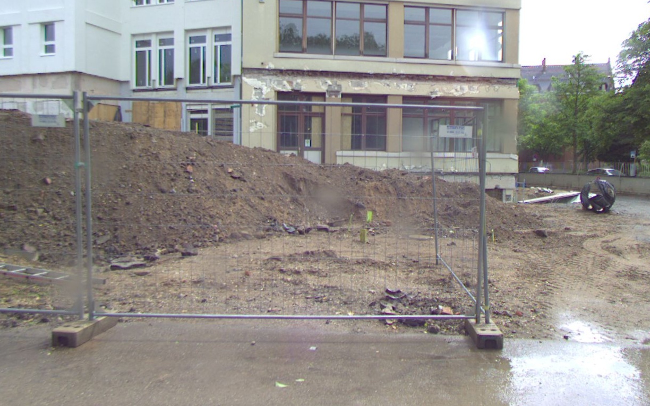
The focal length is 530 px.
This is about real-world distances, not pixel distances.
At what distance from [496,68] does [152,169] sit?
19.1m

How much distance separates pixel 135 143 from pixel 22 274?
4633mm

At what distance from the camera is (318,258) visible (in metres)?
8.17

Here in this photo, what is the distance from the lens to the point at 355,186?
13.9 metres

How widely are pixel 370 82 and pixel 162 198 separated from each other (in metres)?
15.8

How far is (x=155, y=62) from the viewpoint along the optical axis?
31202 millimetres

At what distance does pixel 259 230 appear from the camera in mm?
10322

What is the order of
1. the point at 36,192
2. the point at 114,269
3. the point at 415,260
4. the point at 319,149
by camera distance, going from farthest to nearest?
1. the point at 319,149
2. the point at 36,192
3. the point at 415,260
4. the point at 114,269

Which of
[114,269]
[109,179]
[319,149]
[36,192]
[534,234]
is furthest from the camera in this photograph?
[319,149]

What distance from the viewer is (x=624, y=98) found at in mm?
31066

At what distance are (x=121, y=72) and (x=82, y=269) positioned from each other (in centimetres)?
2740

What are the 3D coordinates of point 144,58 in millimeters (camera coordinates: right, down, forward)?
(-10773, -8354, 31516)

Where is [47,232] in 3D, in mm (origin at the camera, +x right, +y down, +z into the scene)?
(-4470, 455, 8684)

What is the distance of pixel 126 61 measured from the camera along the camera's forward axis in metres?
31.6

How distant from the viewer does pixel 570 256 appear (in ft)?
28.8

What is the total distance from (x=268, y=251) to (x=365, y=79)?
16.8 metres

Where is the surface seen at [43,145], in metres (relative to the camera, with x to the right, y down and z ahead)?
(-5.48, -1.09, 10.43)

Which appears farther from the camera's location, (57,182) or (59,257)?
(57,182)

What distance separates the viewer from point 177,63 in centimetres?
3039

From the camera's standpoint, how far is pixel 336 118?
78.4 feet

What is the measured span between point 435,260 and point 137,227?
199 inches

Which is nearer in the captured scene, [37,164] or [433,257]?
[433,257]

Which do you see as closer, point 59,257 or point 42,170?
point 59,257
